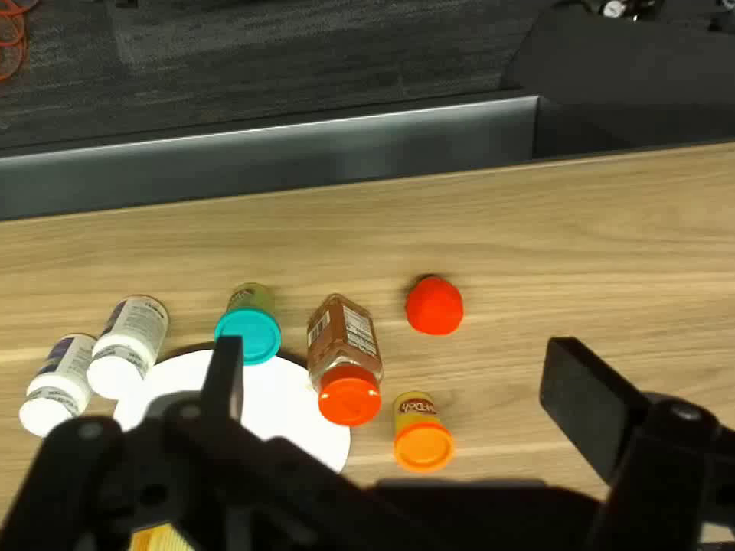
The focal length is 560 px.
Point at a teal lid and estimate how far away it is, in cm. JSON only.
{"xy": [247, 322], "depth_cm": 41.9}
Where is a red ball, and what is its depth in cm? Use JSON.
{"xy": [435, 303], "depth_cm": 43.0}
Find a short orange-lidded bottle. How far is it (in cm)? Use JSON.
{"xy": [343, 343], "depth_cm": 40.5}
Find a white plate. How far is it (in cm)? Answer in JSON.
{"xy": [282, 414], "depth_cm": 53.3}
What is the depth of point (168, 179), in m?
1.315
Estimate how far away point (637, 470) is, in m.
0.091
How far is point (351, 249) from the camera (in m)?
0.448
